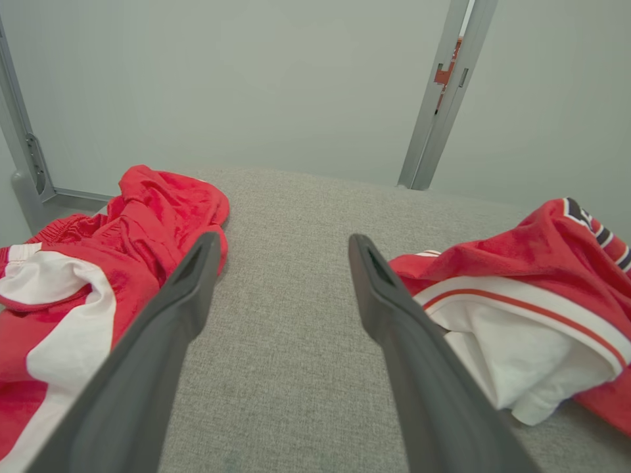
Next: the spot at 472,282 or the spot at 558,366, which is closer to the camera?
spot at 558,366

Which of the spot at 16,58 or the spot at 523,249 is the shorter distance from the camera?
spot at 523,249

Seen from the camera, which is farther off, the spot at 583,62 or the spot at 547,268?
spot at 583,62

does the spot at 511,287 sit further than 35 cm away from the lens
nope

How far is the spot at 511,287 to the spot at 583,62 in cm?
66.0

